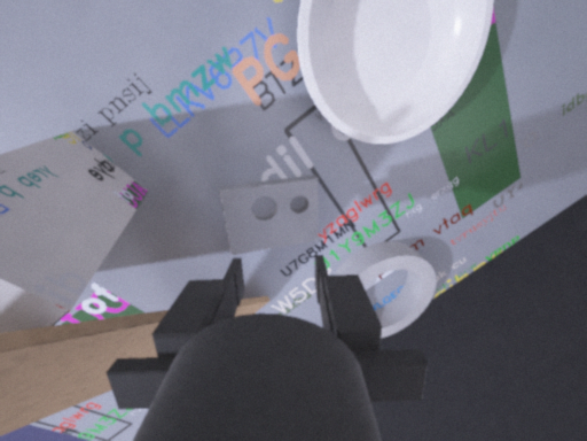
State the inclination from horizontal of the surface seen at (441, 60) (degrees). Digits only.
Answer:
41
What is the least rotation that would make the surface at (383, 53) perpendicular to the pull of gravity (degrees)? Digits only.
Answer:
0
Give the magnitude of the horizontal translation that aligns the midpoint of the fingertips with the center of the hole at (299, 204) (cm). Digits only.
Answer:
3.0
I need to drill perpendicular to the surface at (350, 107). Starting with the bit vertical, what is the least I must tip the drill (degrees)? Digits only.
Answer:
32
